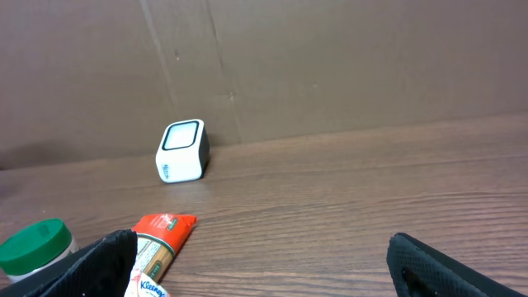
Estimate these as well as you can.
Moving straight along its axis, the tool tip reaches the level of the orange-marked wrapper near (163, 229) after 21 centimetres.
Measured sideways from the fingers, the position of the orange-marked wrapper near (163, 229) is 13 centimetres to the left.
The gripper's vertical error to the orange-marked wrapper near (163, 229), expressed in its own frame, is 18 centimetres down.
